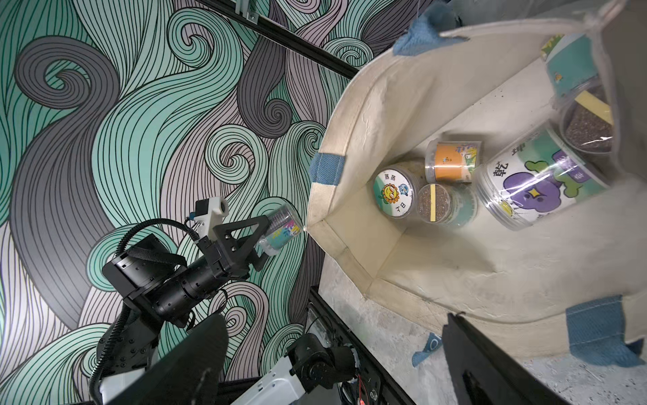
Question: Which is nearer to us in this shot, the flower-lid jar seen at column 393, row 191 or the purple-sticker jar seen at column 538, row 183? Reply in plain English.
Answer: Between the flower-lid jar seen at column 393, row 191 and the purple-sticker jar seen at column 538, row 183, the one closer to the camera is the purple-sticker jar.

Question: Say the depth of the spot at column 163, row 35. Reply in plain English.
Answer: The depth of the spot at column 163, row 35 is 0.59 metres.

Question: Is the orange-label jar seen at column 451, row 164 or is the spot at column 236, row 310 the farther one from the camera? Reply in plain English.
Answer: Comparing the orange-label jar seen at column 451, row 164 with the spot at column 236, row 310, the object at greater depth is the spot at column 236, row 310.

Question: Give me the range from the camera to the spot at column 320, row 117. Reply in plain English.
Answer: The camera sees the spot at column 320, row 117 at a depth of 0.81 metres.

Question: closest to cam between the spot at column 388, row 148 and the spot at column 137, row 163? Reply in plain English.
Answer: Of the spot at column 137, row 163 and the spot at column 388, row 148, the one nearer the lens is the spot at column 388, row 148.

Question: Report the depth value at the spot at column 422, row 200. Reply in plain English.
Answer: The estimated depth of the spot at column 422, row 200 from the camera is 0.34 metres.

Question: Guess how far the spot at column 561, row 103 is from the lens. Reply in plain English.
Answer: From the viewpoint of this photo, the spot at column 561, row 103 is 0.22 metres away.

